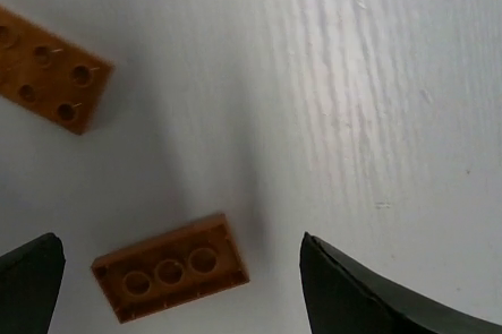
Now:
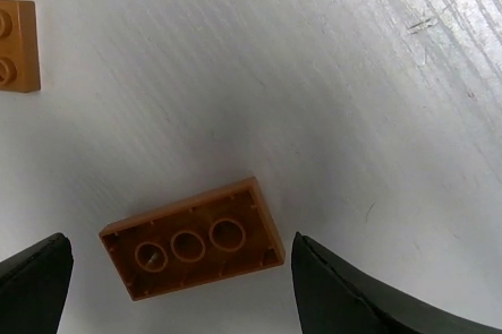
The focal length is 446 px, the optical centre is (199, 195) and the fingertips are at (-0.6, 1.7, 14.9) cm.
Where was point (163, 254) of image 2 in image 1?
[148, 281]
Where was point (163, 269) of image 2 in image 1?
[147, 294]
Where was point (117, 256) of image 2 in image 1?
[106, 285]
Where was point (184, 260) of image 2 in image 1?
[166, 285]
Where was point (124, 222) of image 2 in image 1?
[114, 255]
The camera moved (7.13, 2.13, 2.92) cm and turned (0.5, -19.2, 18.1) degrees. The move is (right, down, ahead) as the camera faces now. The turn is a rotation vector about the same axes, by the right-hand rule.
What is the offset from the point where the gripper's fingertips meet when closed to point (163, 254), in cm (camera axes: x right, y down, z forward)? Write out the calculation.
Same point in image 1: (148, 281)
Lens distortion: small
Corrected for the turn = (148, 281) rotated by (-0.5, 19.2, -18.1) degrees = (328, 275)
Disparity in x = 328 - 163 = 165 px
Pixels from centre = 328 - 199 = 129 px
Depth = (focal length × move right - pixels from centre × move ahead) / disparity = (446 × 7.13 - 129 × 2.92) / 165 = (3179.98 - 376.68) / 165 = 2803.3 / 165 = 17.0 cm
Right of the camera = (x - centre x) × depth / focal length = (163 - 199) × 17.0 / 446 = -1.4 cm
Down from the camera = (y - centre y) × depth / focal length = (254 - 195) × 17.0 / 446 = 2.2 cm
From the fingertips = (right, down, depth) - fingertips = (-1.4, 2.2, 17.0) - (-0.6, 1.7, 14.9) = (-0.8, 0.5, 2.1) cm
Between the fingers? no
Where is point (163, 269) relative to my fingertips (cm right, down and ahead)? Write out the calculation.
Same point in image 1: (147, 294)
Lens distortion: small
Corrected for the turn = (147, 294) rotated by (-0.5, 19.2, -18.1) degrees = (331, 289)
Disparity in x = 331 - 163 = 168 px
Pixels from centre = 331 - 199 = 132 px
Depth = (focal length × move right - pixels from centre × move ahead) / disparity = (446 × 7.13 - 132 × 2.92) / 168 = (3179.98 - 385.44) / 168 = 2794.54 / 168 = 16.6 cm
Right of the camera = (x - centre x) × depth / focal length = (163 - 199) × 16.6 / 446 = -1.3 cm
Down from the camera = (y - centre y) × depth / focal length = (269 - 195) × 16.6 / 446 = 2.8 cm
From the fingertips = (right, down, depth) - fingertips = (-1.3, 2.8, 16.6) - (-0.6, 1.7, 14.9) = (-0.7, 1.1, 1.7) cm
Between the fingers? no
